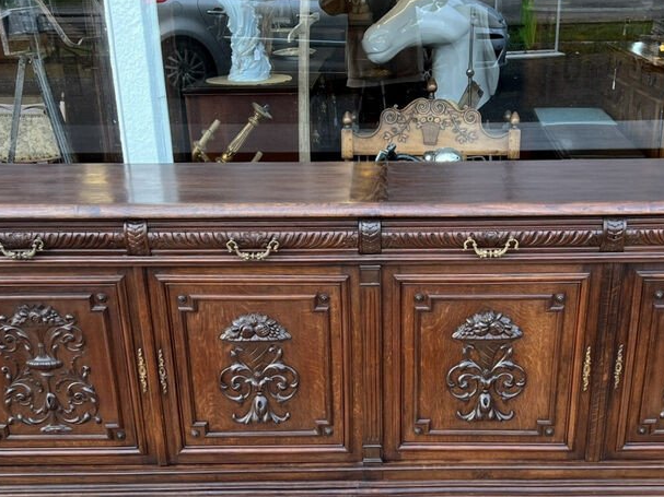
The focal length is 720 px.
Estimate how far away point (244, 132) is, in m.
2.779
